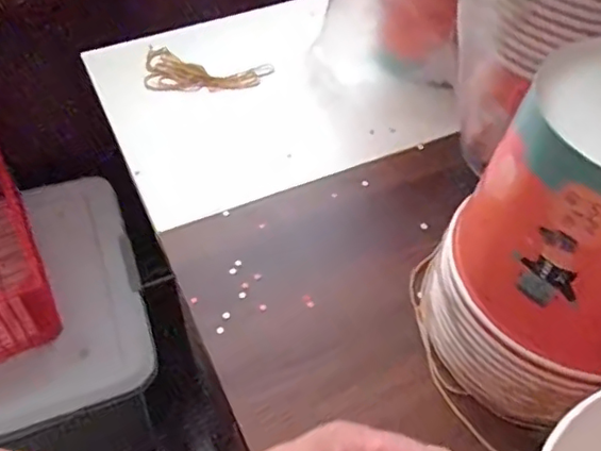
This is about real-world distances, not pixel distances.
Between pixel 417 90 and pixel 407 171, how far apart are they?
4.19 inches

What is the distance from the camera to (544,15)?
0.416m

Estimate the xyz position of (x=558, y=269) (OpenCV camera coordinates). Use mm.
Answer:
(136, 23, 334)

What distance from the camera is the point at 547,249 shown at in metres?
0.332

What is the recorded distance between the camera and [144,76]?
0.651 metres

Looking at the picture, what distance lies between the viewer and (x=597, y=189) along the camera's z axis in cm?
29.7

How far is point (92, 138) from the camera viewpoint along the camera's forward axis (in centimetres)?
106.5

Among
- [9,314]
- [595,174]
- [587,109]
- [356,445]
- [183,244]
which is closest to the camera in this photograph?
[356,445]

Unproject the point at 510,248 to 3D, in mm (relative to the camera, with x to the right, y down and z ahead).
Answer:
(116, 13, 350)

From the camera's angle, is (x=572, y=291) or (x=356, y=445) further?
(x=572, y=291)

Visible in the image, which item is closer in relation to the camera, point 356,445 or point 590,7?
point 356,445

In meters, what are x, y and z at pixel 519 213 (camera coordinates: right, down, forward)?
(0.119, -0.007, 0.341)

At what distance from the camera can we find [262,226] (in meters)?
0.520

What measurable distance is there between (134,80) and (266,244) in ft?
0.839

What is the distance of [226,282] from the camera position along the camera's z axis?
1.599 ft

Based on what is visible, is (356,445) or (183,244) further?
(183,244)

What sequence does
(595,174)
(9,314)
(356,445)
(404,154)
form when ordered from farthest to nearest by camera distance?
(9,314) → (404,154) → (595,174) → (356,445)

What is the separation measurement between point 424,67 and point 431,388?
0.339 m

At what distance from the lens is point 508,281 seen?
35.6 cm

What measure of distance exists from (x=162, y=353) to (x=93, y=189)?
0.394m

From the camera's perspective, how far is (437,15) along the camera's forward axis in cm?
59.0

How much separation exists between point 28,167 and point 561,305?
0.977 meters

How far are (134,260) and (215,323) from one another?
686mm
